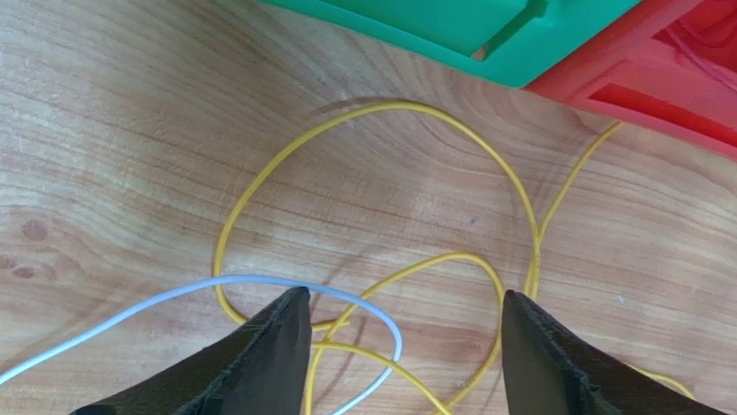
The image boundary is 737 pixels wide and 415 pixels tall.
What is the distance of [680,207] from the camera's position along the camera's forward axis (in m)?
0.225

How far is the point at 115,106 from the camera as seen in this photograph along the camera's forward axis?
144mm

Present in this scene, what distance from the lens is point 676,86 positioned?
0.149m

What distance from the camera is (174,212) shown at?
0.514 ft

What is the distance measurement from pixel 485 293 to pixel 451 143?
0.188 feet

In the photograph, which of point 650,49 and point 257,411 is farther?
point 650,49

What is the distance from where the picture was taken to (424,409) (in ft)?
0.692

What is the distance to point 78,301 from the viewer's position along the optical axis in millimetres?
156

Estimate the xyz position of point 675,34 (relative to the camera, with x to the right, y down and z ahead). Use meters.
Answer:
(0.073, -0.041, 0.137)

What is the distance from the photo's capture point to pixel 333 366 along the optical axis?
0.626 feet

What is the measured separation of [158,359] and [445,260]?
0.299 feet

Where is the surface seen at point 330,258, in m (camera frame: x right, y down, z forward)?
(-0.011, 0.015, 0.177)

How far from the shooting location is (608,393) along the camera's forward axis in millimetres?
81

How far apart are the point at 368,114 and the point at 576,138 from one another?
75 millimetres

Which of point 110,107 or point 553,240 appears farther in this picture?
point 553,240

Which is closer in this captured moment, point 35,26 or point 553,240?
point 35,26

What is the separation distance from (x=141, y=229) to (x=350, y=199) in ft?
0.186

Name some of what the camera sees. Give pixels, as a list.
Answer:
- yellow cable (405, 105)
- white cable (159, 298)
